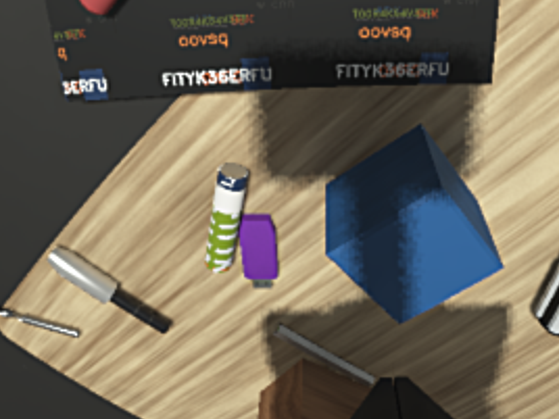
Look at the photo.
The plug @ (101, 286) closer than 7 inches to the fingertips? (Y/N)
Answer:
Y
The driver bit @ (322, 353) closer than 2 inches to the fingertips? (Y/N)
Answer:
N
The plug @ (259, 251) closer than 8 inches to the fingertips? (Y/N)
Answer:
Y
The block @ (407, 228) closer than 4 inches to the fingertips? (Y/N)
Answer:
Y
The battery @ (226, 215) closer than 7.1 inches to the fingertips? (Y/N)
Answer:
Y
